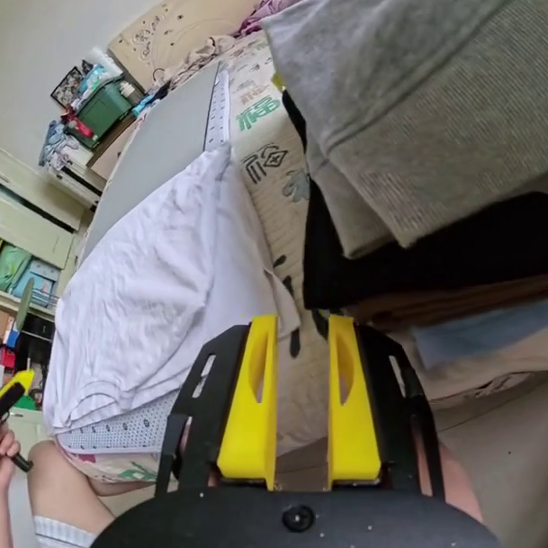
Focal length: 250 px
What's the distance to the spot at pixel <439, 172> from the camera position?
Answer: 0.089 metres.
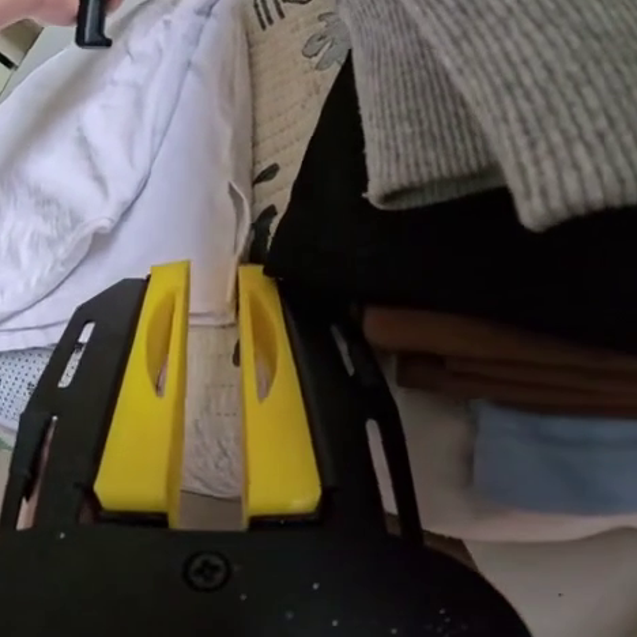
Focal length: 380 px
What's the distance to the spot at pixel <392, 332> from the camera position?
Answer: 0.116 metres.
